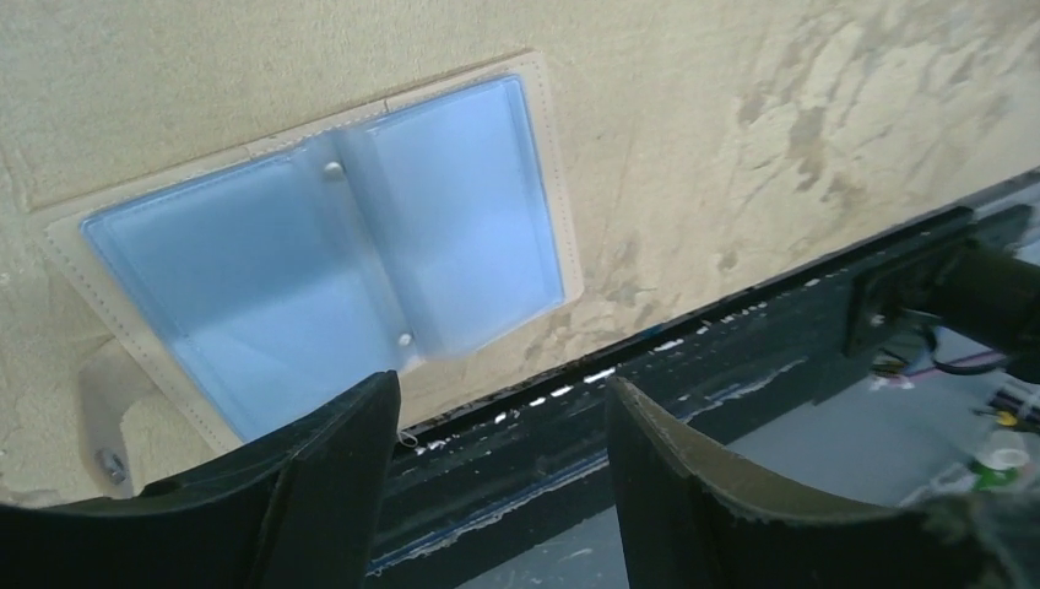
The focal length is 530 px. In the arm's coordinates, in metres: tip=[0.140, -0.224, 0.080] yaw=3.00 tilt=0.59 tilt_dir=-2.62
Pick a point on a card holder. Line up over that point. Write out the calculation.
Card holder: at (331, 250)
Where the gripper would land: (425, 291)
Gap right in the image ~ -0.030 m
Gap up in the image ~ 0.021 m
Image right, in the arm's axes = (cos(yaw), sin(yaw)) = (cos(3.00), sin(3.00)) = (-0.990, 0.141)
Image up, in the arm's axes = (-sin(yaw), cos(yaw)) = (-0.141, -0.990)
Move = gap right * image right + gap up * image up = -0.030 * (-0.990, 0.141) + 0.021 * (-0.141, -0.990) = (0.027, -0.025) m
New position = tip + move = (0.140, -0.224) + (0.027, -0.025) = (0.167, -0.249) m
Length of the move = sqrt(0.027**2 + (-0.025)**2) = 0.037 m
Lined up to begin with (within 0.02 m)? 0.037 >= 0.02, so no
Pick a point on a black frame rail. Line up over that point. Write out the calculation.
Black frame rail: at (736, 368)
Where the gripper would land: (425, 291)
Gap right in the image ~ 0.196 m
Gap up in the image ~ -0.102 m
Image right, in the arm's axes = (cos(yaw), sin(yaw)) = (cos(3.00), sin(3.00)) = (-0.990, 0.141)
Image up, in the arm's axes = (-sin(yaw), cos(yaw)) = (-0.141, -0.990)
Move = gap right * image right + gap up * image up = 0.196 * (-0.990, 0.141) + (-0.102) * (-0.141, -0.990) = (-0.180, 0.129) m
New position = tip + move = (0.140, -0.224) + (-0.180, 0.129) = (-0.040, -0.095) m
Length of the move = sqrt((-0.180)**2 + 0.129**2) = 0.221 m
Lined up to begin with (within 0.02 m)? 0.221 >= 0.02, so no
